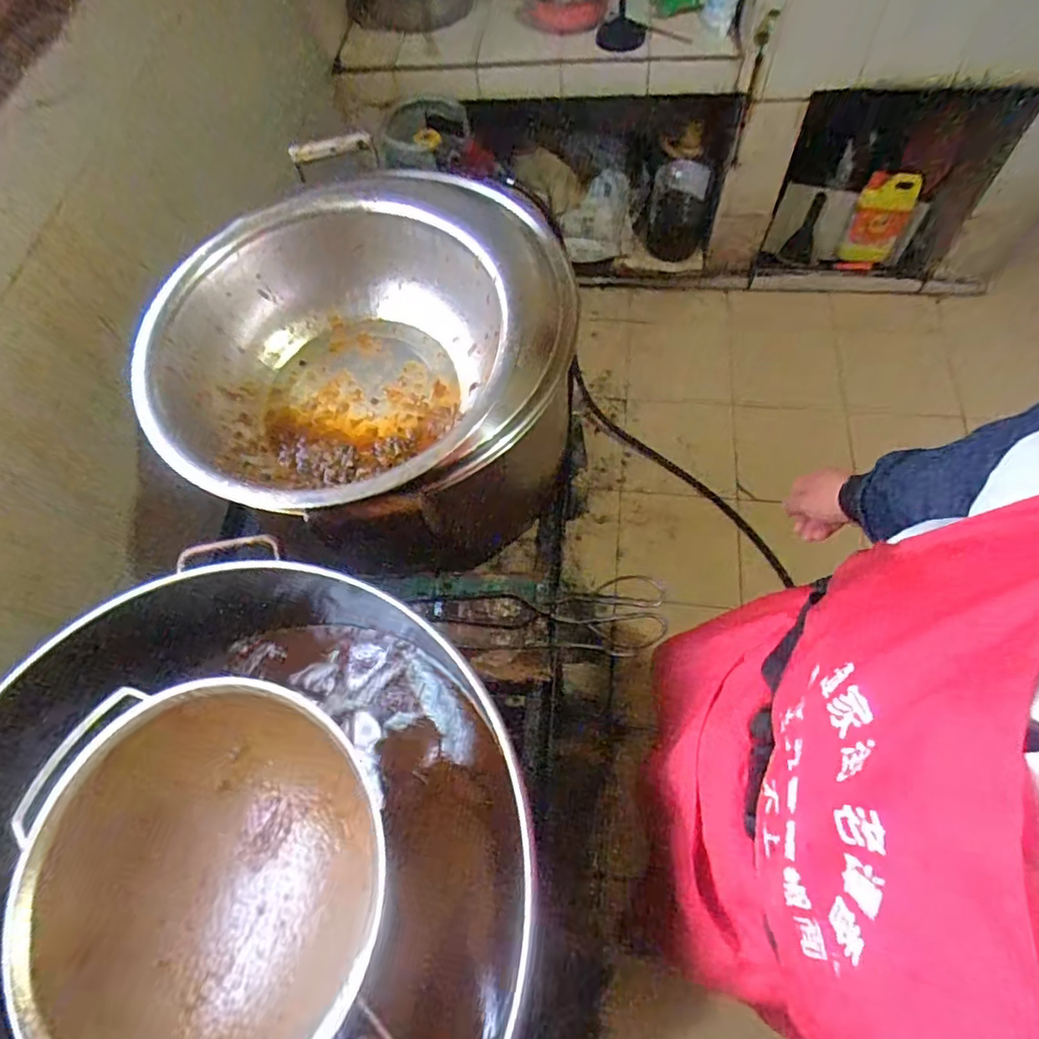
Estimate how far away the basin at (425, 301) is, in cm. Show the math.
Endpoints: (132, 346), (576, 343)
Real size ≈ 43.0 cm
Apparent size = √((576 − 132)² + (346 − 343)²) = 444 px
Focal length ≈ 610 px
Distance = focal length × real size ÷ apparent size = 610 × 43.0 ÷ 444 = 59.1 cm
